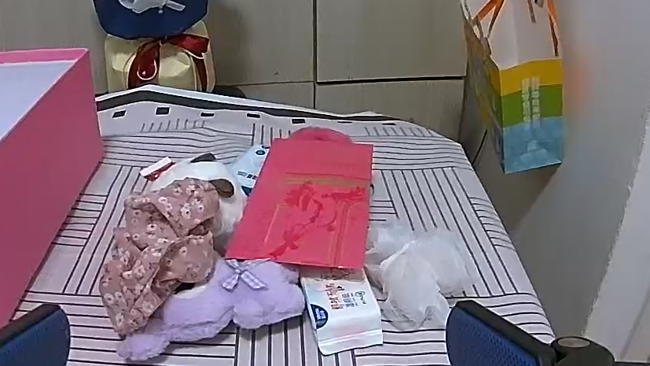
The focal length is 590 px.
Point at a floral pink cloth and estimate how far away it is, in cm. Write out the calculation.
Pixel: (161, 249)
Edges: (134, 331), (189, 179)
Size in pixels = √((189 − 134)² + (331 − 179)²) = 162 px
Actual size ≈ 10.0 cm
Distance from the camera = focal length × actual size ÷ size in pixels = 590 × 10.0 ÷ 162 = 36.4 cm
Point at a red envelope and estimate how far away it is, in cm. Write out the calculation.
Pixel: (305, 213)
Edges: (250, 195), (368, 207)
Size in pixels = √((368 − 250)² + (207 − 195)²) = 119 px
Actual size ≈ 8.9 cm
Distance from the camera = focal length × actual size ÷ size in pixels = 590 × 8.9 ÷ 119 = 44.1 cm
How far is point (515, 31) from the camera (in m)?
0.809
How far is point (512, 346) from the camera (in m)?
0.097
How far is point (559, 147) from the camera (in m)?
0.841
